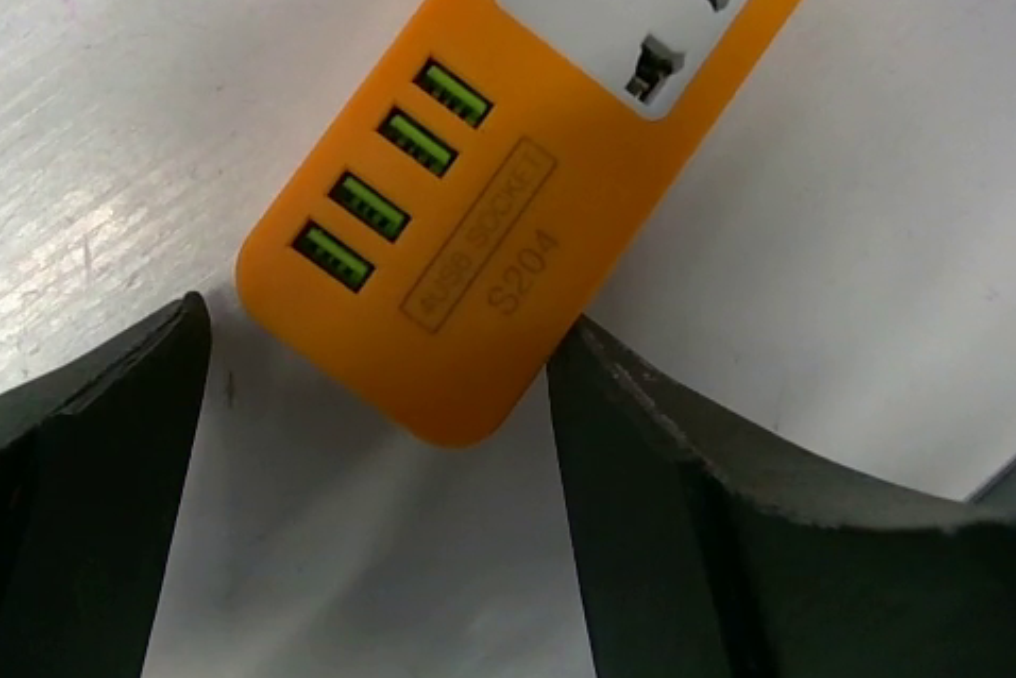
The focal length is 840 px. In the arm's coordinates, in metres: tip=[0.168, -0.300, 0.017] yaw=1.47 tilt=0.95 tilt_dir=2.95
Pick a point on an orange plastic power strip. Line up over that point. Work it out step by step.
Orange plastic power strip: at (462, 209)
Spot straight below the gripper: (376, 323)
Gap right in the picture ≈ 0.010 m
Gap up in the picture ≈ 0.018 m
Picture right, in the arm's axes = (cos(yaw), sin(yaw)) = (cos(1.47), sin(1.47)) = (0.101, 0.995)
Picture up, in the arm's axes = (-sin(yaw), cos(yaw)) = (-0.995, 0.101)
Move = gap right × picture right + gap up × picture up = 0.010 × (0.101, 0.995) + 0.018 × (-0.995, 0.101) = (-0.017, 0.012) m
Goal = tip + move = (0.168, -0.300) + (-0.017, 0.012) = (0.151, -0.288) m
Length of the move = √((-0.017)² + 0.012²) = 0.021 m
Already lined up (within 0.02 m)? 0.021 ≥ 0.02, so no
